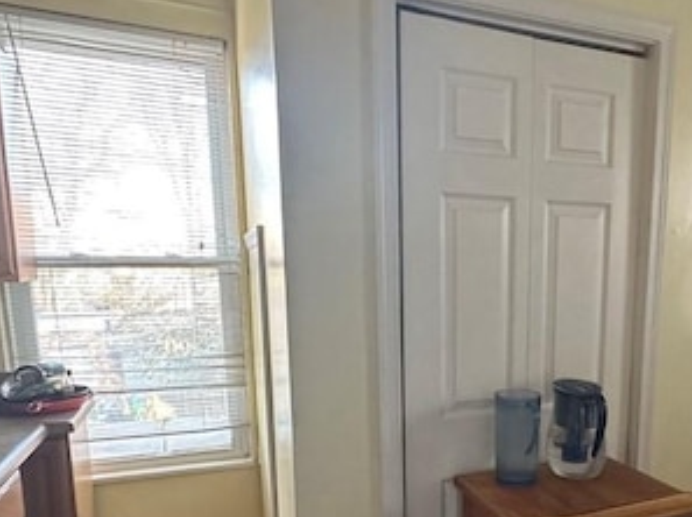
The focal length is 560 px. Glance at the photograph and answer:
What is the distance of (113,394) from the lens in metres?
2.70

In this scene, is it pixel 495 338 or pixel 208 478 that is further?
pixel 208 478

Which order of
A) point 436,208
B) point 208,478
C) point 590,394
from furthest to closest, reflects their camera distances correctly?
1. point 208,478
2. point 436,208
3. point 590,394

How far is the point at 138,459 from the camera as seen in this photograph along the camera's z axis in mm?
2684

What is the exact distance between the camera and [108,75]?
2.75m

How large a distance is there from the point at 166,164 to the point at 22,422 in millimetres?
1209

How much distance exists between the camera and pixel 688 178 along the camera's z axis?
1.65 meters

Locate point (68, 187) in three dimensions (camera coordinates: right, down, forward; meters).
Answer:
(-1.04, -0.23, 2.70)

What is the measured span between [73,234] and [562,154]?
2028 millimetres

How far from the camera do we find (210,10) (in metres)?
2.82

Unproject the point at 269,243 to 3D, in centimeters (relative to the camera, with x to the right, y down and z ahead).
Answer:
(-19, -2, 177)

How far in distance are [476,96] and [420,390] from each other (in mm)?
821

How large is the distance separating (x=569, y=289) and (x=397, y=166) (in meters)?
0.64

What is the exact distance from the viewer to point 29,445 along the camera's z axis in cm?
184

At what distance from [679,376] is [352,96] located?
4.36 feet

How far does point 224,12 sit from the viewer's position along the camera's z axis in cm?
283

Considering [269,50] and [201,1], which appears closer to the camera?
[269,50]

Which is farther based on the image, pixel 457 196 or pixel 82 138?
pixel 82 138

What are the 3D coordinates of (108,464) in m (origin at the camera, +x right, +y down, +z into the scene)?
(-1.00, 0.94, 2.66)

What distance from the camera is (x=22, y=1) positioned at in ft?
8.81

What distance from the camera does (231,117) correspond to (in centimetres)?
284

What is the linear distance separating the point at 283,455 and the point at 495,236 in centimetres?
89

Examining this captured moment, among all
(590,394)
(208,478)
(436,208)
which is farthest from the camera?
(208,478)
